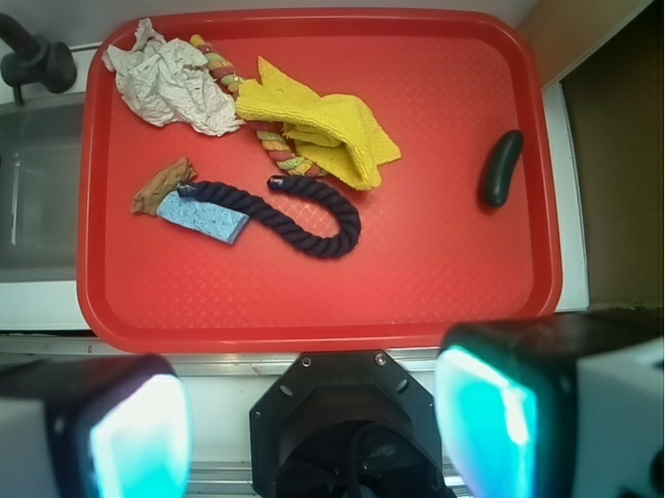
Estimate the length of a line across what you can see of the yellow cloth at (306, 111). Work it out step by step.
Actual span ≈ 14.4 cm
Edges: (255, 80), (387, 162)
Span in the image = √((387 − 255)² + (162 − 80)²) = 155 px
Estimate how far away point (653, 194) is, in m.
0.239
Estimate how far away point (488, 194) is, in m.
0.295
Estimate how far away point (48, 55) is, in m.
0.278
